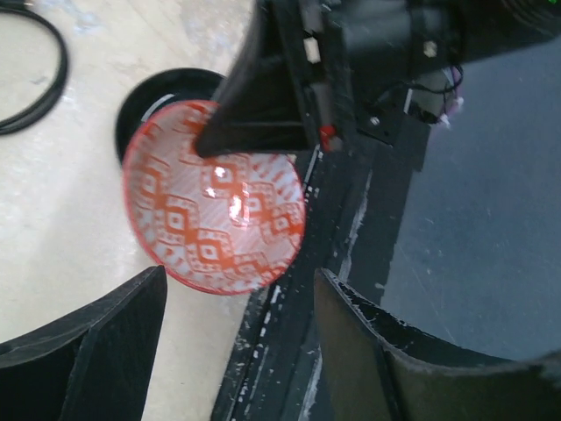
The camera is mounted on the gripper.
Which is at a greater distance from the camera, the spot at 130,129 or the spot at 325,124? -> the spot at 130,129
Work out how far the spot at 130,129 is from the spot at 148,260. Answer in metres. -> roughly 0.122 m
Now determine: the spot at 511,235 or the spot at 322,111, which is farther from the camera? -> the spot at 511,235
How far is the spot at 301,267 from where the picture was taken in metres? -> roughly 0.378 m
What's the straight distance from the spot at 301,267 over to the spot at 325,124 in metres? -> roughly 0.194 m
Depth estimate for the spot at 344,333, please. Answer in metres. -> roughly 0.098 m
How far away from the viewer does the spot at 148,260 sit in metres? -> roughly 0.333 m
